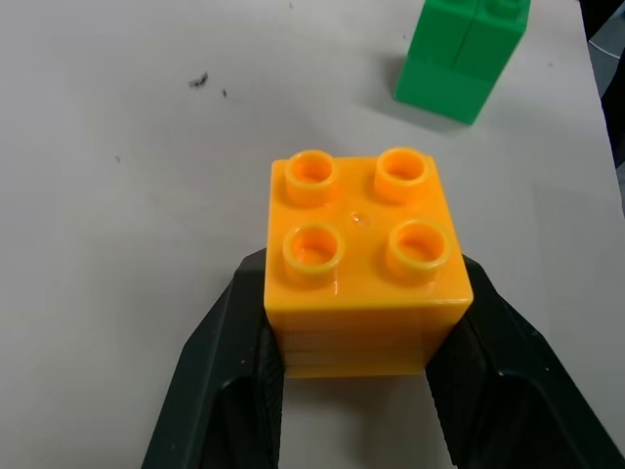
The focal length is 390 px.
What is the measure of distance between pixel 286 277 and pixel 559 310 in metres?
0.090

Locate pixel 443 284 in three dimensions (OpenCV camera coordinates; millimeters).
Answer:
(22, 8, 65)

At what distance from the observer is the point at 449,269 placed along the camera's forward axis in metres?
0.067

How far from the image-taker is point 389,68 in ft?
0.551

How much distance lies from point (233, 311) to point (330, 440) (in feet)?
0.124

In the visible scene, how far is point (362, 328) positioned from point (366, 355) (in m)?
0.012

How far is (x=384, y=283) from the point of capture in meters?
0.065

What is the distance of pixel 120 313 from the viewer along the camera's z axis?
100 millimetres

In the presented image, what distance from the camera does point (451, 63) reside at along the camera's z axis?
0.435 feet

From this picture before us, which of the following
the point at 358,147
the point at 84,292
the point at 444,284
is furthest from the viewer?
the point at 358,147

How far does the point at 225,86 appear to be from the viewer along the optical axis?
15.4 cm

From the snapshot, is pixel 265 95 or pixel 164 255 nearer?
pixel 164 255

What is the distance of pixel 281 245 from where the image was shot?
0.070 metres

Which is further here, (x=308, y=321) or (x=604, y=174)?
(x=604, y=174)

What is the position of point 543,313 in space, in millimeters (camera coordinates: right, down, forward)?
(66, 22, 110)

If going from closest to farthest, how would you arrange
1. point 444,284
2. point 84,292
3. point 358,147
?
point 444,284 → point 84,292 → point 358,147

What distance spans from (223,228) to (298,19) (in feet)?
0.404

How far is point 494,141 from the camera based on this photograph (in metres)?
0.149

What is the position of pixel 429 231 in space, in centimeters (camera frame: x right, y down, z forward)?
(2.0, -0.1, 6.7)

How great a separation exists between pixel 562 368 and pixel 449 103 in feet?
0.366

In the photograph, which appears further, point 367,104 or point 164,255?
point 367,104

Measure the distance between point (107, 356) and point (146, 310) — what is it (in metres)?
0.014

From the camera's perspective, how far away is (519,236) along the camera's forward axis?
0.411ft
